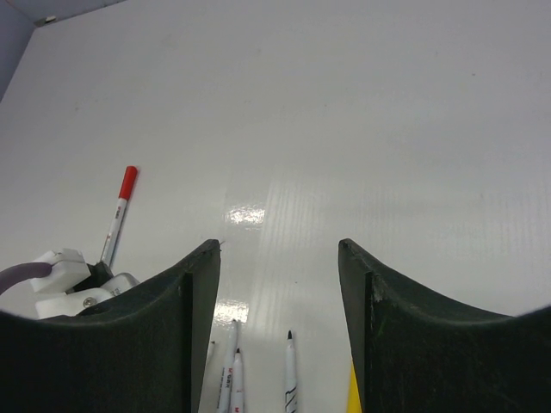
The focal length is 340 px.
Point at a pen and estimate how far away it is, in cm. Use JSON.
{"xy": [289, 353], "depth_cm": 26.7}
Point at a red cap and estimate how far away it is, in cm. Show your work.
Location: (131, 174)
Edges: (124, 198), (133, 166)
Size in the image = sqrt((133 - 124)**2 + (198 - 166)**2) = 33 px
Physical size ~ 4.0 cm
Depth = focal length * physical size / size in the image = 340 * 4.0 / 33 = 41.2 cm
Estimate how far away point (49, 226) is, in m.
0.440
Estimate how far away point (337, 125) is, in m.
0.327
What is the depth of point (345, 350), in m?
0.256
